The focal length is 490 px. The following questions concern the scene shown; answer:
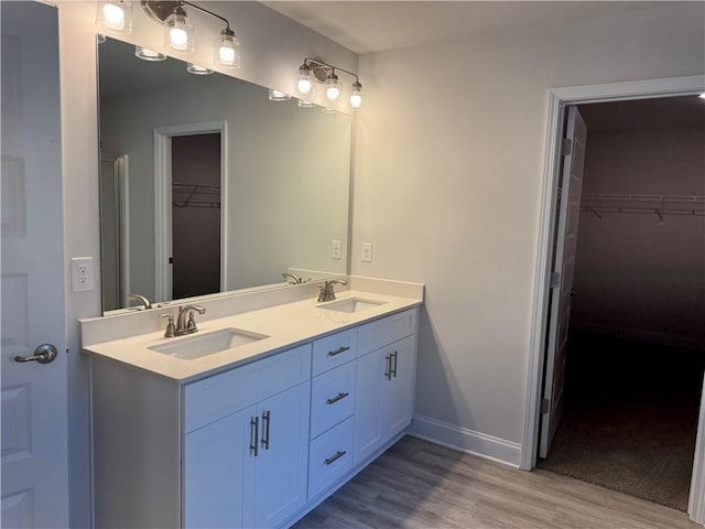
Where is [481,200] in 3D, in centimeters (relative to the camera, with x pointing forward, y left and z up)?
(281, -74, 37)

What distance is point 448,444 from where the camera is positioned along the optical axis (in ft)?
9.92

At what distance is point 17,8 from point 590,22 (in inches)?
96.2

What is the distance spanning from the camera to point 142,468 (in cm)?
172

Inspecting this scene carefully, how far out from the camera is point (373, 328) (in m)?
2.59

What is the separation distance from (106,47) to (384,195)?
1.77 metres

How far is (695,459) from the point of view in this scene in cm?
235

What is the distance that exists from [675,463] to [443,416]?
4.42 feet

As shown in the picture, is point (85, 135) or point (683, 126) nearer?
point (85, 135)

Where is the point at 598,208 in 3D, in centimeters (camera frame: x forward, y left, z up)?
(564, -283, 64)

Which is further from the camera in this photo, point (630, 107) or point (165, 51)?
point (630, 107)

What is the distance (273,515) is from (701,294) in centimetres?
520

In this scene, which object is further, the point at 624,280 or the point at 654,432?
the point at 624,280

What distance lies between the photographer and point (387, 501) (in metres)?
2.42

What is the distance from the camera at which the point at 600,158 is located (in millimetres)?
5578

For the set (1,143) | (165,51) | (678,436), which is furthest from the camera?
(678,436)

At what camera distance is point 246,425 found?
1822 mm

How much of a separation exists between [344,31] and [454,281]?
5.14 ft

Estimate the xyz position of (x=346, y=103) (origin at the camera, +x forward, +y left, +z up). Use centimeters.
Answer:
(312, 4, 103)

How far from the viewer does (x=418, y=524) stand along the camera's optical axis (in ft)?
7.43

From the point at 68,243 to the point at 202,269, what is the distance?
0.67 m

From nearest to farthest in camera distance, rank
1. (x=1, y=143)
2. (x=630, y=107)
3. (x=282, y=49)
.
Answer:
(x=1, y=143)
(x=282, y=49)
(x=630, y=107)

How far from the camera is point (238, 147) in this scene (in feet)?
8.29
